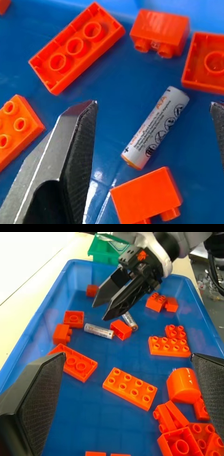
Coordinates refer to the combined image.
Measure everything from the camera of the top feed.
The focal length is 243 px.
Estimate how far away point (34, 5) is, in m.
0.213
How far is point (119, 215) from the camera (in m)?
0.121
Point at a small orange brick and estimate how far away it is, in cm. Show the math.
Pixel: (147, 197)
Opposite edges: (116, 210), (174, 186)
Size in the image = √((174 − 116)² + (210 − 186)²) = 63 px
Physical size ≈ 3.2 cm
Depth = focal length × physical size / size in the image = 243 × 3.2 / 63 = 12.3 cm
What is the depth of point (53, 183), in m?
0.060
